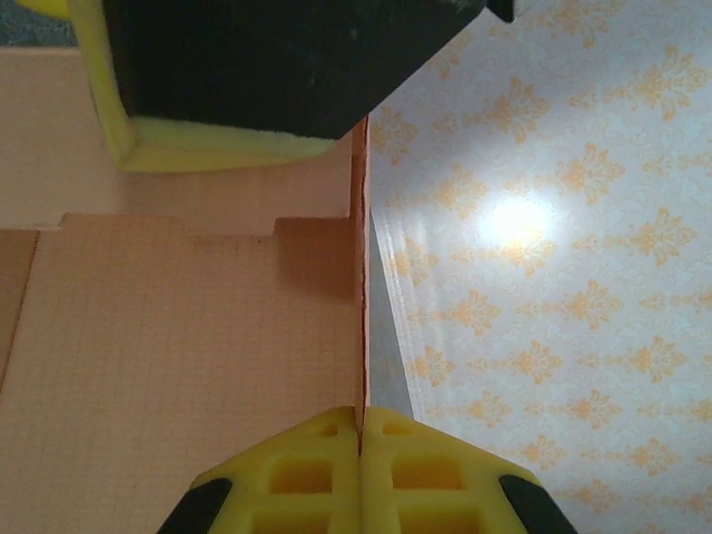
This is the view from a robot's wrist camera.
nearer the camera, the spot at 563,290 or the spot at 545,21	The spot at 545,21
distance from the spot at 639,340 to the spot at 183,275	19.6 inches
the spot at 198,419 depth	4.7 inches
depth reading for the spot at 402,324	20.9 inches
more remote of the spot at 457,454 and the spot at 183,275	The spot at 183,275
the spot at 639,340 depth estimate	18.5 inches
